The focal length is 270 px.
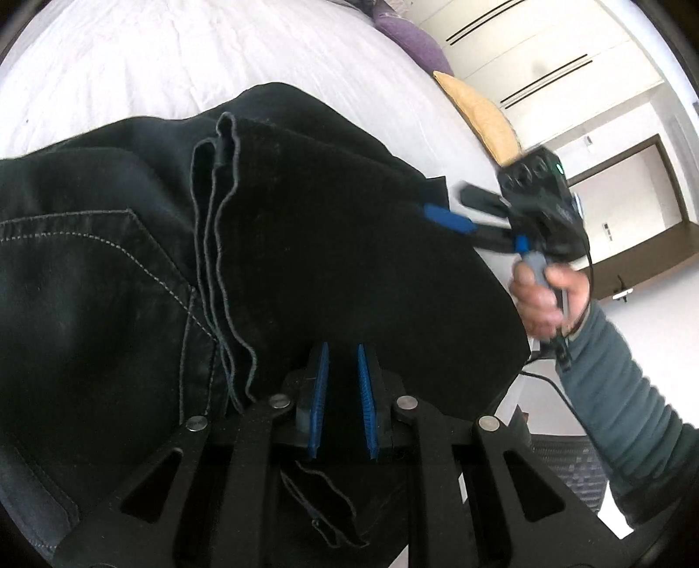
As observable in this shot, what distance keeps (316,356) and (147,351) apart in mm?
69

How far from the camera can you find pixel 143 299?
84mm

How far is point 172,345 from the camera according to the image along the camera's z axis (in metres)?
0.088

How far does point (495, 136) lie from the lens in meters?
0.626

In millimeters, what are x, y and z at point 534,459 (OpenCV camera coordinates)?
(50, 46, 46)

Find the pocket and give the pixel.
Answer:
(88, 271)

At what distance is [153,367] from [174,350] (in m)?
0.011

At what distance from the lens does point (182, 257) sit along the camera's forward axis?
0.325 ft

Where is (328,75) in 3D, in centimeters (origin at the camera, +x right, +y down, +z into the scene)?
(-1.7, -22.4, 22.9)

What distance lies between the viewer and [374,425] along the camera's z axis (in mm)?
70

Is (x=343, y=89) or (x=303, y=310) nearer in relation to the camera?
(x=303, y=310)

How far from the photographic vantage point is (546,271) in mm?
185

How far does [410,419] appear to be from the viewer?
70mm

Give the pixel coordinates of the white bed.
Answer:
(175, 57)

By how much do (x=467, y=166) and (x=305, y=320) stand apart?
442 mm

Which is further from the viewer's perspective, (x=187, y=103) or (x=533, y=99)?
(x=533, y=99)

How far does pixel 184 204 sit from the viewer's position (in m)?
0.103

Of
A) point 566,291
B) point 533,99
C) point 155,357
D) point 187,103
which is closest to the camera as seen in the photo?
point 155,357

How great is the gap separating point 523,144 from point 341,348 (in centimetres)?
222.7

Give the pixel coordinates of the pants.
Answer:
(306, 244)
